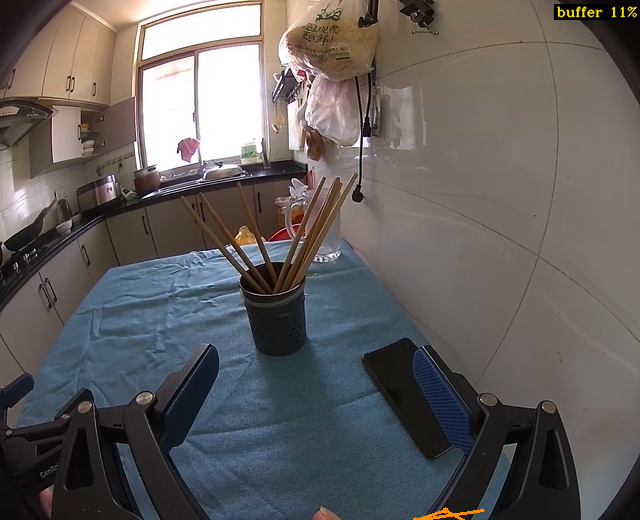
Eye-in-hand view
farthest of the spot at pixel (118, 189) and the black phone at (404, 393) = The spot at pixel (118, 189).
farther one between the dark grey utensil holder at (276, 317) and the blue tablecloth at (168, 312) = The blue tablecloth.
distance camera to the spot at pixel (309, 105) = 0.61 m.
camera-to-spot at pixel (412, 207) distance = 0.50 m.
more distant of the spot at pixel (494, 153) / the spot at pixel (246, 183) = The spot at pixel (246, 183).
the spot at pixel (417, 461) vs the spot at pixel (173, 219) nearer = The spot at pixel (417, 461).
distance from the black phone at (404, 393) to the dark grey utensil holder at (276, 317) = 0.17 m.
